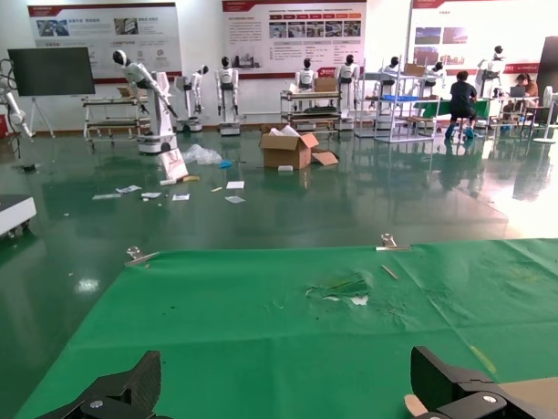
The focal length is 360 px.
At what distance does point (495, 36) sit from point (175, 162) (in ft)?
18.425

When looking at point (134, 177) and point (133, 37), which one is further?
point (133, 37)

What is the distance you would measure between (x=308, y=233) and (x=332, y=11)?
15.531ft

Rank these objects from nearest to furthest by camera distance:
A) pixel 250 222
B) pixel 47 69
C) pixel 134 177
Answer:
pixel 250 222 → pixel 134 177 → pixel 47 69

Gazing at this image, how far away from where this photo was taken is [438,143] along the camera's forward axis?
219.18 inches

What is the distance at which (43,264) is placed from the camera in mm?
2311

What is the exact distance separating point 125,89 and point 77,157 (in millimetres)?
1540

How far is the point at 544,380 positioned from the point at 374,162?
445.7 cm

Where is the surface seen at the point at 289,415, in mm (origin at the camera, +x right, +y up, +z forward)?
(12, -241, 416)

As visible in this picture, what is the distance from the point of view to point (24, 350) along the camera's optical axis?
1570mm

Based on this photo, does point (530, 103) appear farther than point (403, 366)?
Yes

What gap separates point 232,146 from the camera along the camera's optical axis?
18.554 ft

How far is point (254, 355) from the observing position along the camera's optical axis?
0.510 meters

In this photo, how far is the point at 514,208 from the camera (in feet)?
10.483

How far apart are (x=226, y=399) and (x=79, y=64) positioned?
22.021 feet

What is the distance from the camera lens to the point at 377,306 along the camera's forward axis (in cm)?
62.1

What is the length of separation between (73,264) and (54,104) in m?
5.045

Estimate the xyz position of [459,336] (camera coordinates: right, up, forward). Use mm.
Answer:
(275, -194, 547)

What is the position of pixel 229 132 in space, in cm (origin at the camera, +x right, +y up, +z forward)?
(-88.4, 136.0, 634.6)

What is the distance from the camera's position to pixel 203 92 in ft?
20.949

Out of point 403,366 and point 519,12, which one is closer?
point 403,366

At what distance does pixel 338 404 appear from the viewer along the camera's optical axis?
1.407 feet

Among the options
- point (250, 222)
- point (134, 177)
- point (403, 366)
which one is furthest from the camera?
point (134, 177)
